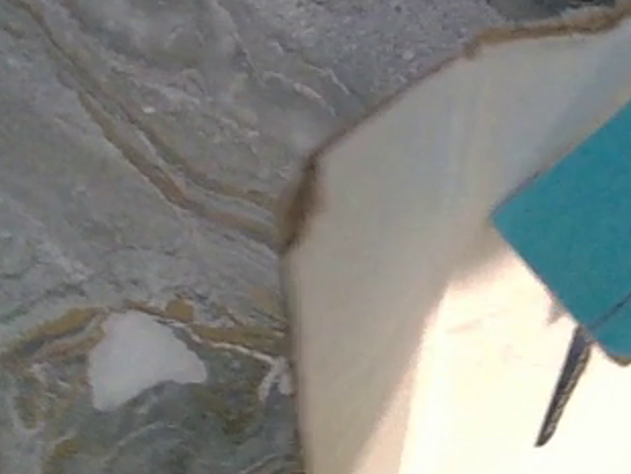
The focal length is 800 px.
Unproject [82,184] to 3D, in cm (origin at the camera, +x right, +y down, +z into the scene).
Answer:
(-4.6, -1.1, 16.7)

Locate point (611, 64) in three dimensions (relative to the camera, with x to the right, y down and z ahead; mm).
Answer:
(30, -17, 77)

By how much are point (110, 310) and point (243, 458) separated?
3.9cm

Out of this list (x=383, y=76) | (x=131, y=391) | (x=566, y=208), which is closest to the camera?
(x=566, y=208)

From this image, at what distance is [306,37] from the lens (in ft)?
0.645

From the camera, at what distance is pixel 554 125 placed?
3.14 inches

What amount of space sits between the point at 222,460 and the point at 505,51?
0.109 meters

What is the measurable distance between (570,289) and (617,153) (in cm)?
1.5

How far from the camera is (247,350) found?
6.55 inches

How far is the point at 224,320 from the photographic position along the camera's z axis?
0.547ft

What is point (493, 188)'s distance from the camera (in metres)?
0.083

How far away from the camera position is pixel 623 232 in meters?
0.077

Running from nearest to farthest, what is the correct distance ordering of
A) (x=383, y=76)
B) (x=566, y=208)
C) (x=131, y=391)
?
(x=566, y=208)
(x=131, y=391)
(x=383, y=76)

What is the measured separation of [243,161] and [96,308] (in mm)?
45

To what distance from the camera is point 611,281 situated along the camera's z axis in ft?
0.250

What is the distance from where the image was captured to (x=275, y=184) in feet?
0.594

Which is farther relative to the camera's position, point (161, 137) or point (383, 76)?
point (383, 76)

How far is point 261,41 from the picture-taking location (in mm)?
192

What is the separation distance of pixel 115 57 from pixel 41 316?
0.058 m

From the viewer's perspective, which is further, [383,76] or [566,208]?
[383,76]

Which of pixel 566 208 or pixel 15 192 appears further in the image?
pixel 15 192

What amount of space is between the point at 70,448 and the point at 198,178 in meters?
0.060

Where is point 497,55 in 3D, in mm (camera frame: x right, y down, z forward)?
(17, -17, 74)
